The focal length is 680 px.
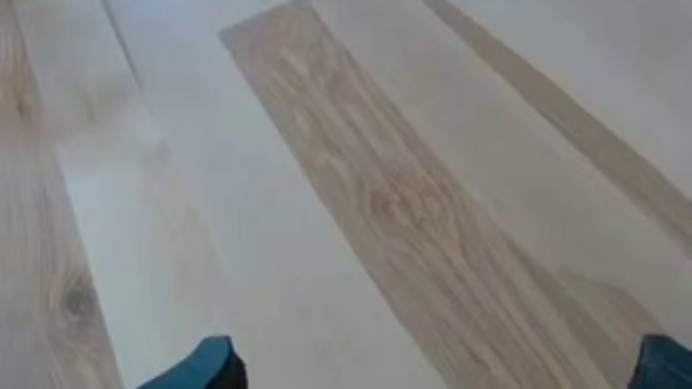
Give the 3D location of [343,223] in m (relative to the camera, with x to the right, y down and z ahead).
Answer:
(-0.001, 0.011, 0.249)

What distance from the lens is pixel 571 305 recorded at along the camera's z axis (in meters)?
0.211

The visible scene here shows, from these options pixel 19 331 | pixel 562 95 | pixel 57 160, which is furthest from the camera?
pixel 57 160

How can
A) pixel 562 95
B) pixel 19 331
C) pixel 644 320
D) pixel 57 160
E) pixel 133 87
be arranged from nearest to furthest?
pixel 644 320, pixel 19 331, pixel 562 95, pixel 57 160, pixel 133 87

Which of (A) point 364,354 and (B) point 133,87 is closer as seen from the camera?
(A) point 364,354

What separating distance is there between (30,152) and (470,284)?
20.6 centimetres

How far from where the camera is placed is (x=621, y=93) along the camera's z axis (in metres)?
0.268

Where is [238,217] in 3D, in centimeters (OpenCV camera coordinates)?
(-4.0, 0.9, 26.0)

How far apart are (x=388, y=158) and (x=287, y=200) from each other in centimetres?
4.2

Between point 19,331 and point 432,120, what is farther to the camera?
point 432,120

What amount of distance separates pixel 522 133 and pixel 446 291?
0.253 ft

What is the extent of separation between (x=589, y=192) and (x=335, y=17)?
0.510ft

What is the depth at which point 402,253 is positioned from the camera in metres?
0.236

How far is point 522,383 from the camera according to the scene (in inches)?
7.74

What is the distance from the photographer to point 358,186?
260 millimetres

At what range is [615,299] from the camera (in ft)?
0.686

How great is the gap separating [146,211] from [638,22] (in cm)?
22.1

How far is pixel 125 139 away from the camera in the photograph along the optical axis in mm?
302

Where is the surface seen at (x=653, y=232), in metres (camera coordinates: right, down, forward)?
(0.103, 0.013, 0.223)

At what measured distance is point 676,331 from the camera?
0.199m

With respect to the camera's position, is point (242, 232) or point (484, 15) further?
point (484, 15)

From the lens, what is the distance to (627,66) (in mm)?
277

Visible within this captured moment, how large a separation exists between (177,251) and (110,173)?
58 millimetres
